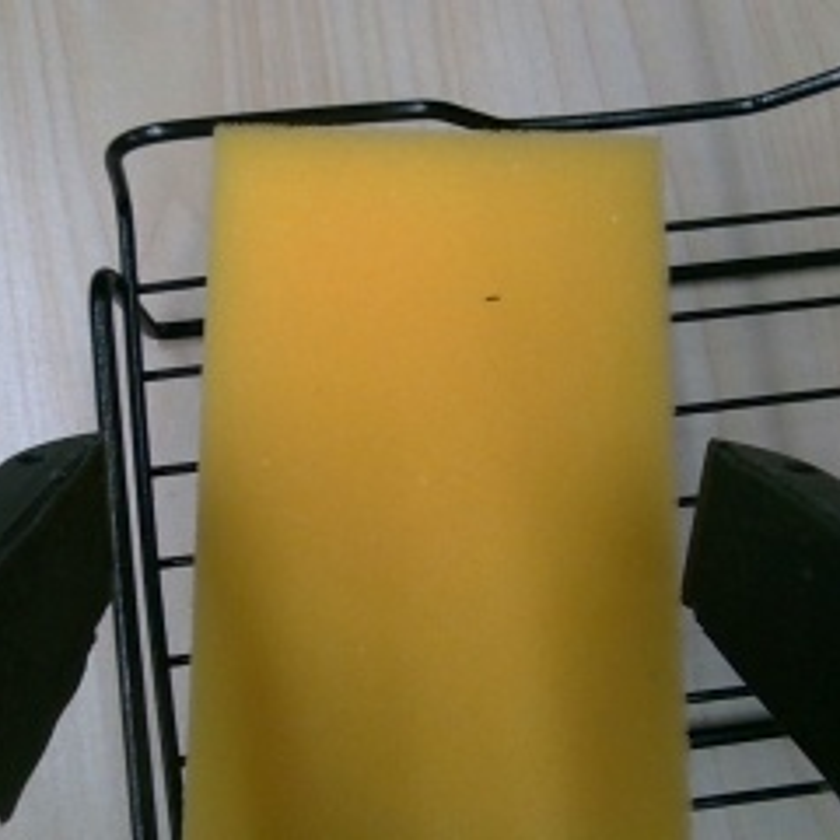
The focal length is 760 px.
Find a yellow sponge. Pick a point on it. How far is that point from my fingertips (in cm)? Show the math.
Where the fingertips would meet: at (383, 478), depth: about 11.2 cm
Yellow sponge: at (435, 488), depth: about 11.2 cm
Forward = object depth - fingertip depth = 11.2 - 11.2 = 0.0 cm
Right of the fingertips: about 0.8 cm
Down from the fingertips: about 0.1 cm
Straight-line distance = sqrt(forward^2 + right^2 + down^2) = sqrt(0.0^2 + 0.8^2 + 0.1^2) = 0.8 cm
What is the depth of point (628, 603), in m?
0.109
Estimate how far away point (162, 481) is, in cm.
17.6
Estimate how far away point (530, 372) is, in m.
0.114
